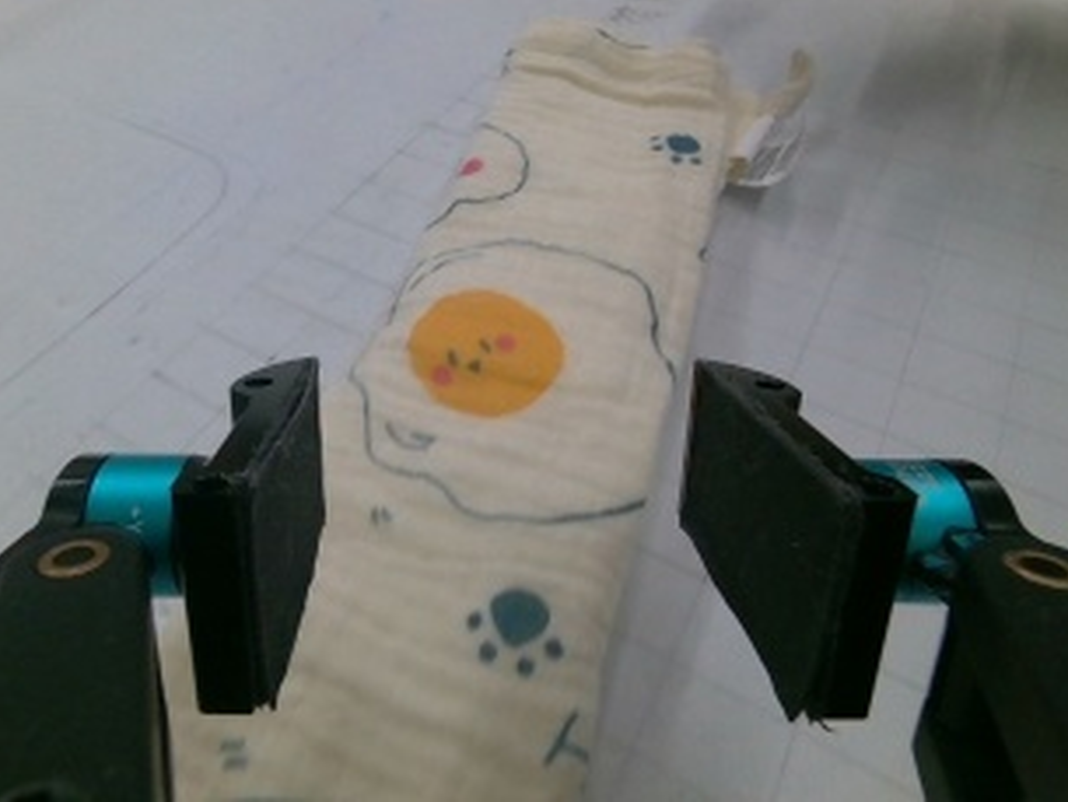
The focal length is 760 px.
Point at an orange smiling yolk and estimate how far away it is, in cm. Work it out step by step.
Pixel: (484, 341)
Edge pixels: (411, 353), (562, 353)
Apparent size = 562 - 411 = 151 px
True size ~ 3.4 cm
Distance from the camera = focal length * true size / apparent size = 760 * 3.4 / 151 = 17.1 cm
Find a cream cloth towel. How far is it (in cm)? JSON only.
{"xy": [495, 418], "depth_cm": 15.9}
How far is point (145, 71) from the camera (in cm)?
30.7
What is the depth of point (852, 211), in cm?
23.7
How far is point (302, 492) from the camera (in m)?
0.088
